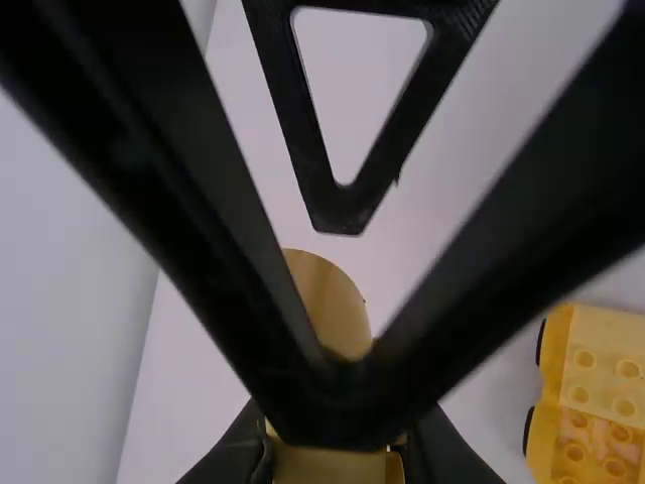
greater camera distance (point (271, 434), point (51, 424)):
Point (51, 424).
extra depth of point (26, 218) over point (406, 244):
94 mm.
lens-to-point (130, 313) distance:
470 mm.
